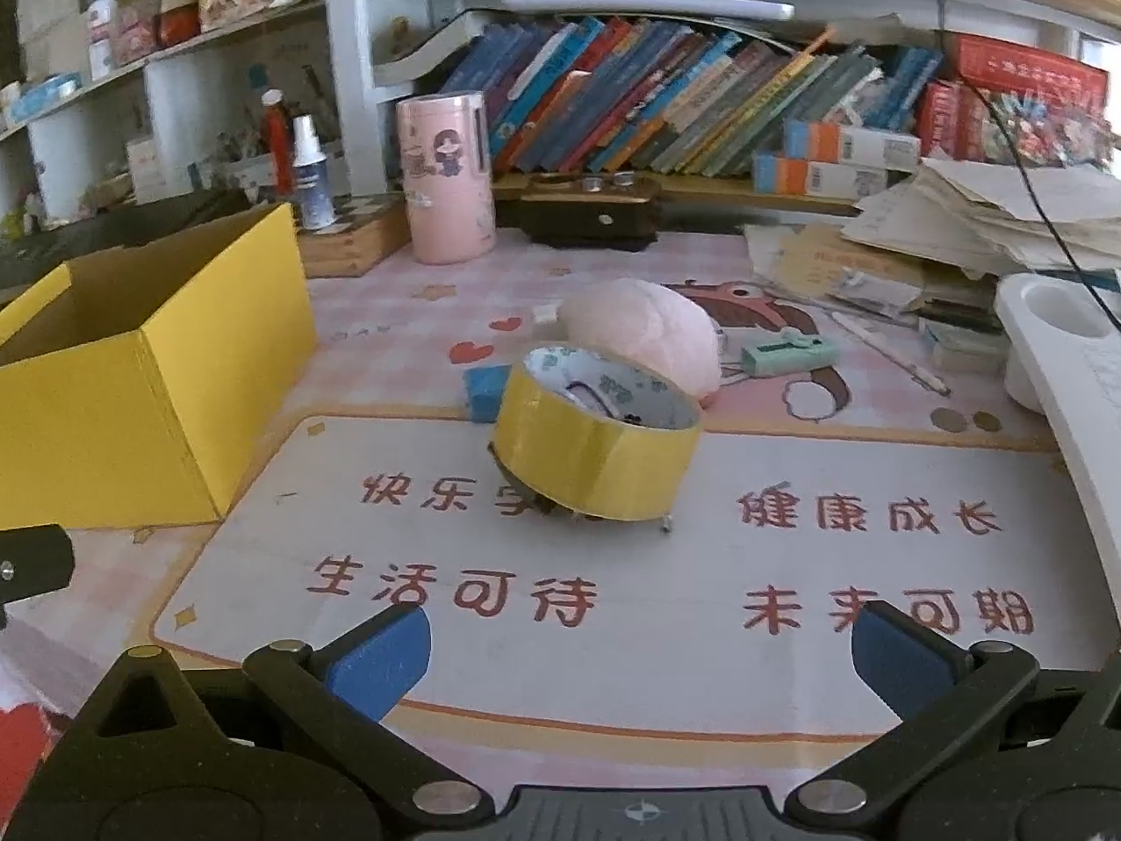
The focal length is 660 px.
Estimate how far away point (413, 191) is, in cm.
56.0
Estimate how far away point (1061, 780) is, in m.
0.051
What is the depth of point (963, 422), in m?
0.378
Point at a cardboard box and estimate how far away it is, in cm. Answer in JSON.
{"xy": [118, 396], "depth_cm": 24.8}
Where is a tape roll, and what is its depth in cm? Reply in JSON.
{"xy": [591, 432], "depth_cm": 25.9}
